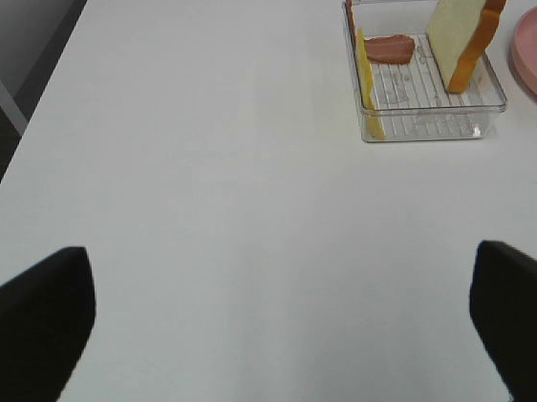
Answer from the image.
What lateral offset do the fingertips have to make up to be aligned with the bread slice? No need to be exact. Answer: Right 7 in
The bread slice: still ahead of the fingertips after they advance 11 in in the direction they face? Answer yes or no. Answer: Yes
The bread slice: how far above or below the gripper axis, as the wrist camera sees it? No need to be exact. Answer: Up 1 in
